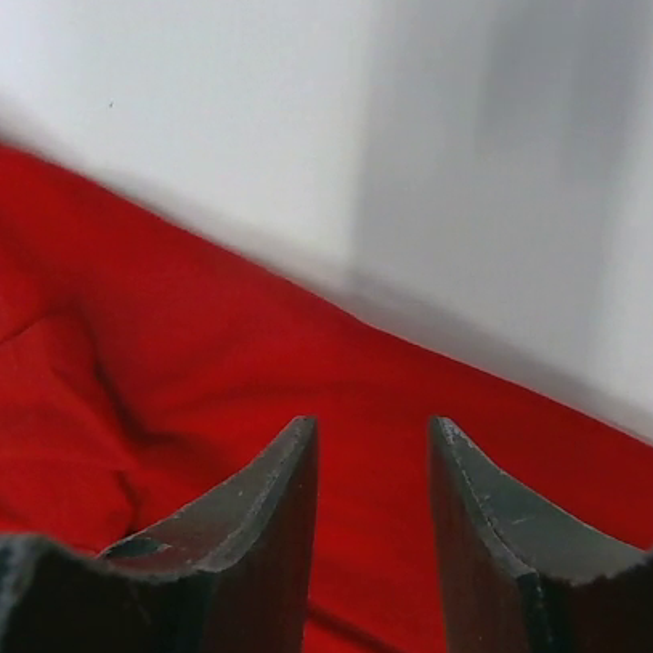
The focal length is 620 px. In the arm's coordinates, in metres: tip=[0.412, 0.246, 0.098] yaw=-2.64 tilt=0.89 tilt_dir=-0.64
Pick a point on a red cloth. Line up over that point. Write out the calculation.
Red cloth: at (89, 361)
Where the gripper would land: (464, 384)
Error right in the picture: about -0.176 m
Error up in the picture: about 0.002 m
Picture right, in the arm's axes = (cos(yaw), sin(yaw)) = (cos(-2.64), sin(-2.64)) = (-0.877, -0.481)
Picture up, in the arm's axes = (-sin(yaw), cos(yaw)) = (0.481, -0.877)
Move = error right * picture right + error up * picture up = -0.176 * (-0.877, -0.481) + 0.002 * (0.481, -0.877) = (0.155, 0.083) m
Goal = tip + move = (0.412, 0.246) + (0.155, 0.083) = (0.567, 0.329) m
Distance to move = sqrt(0.155^2 + 0.083^2) = 0.176 m
Lined up before the move (within 0.02 m)? 0.176 >= 0.02, so no
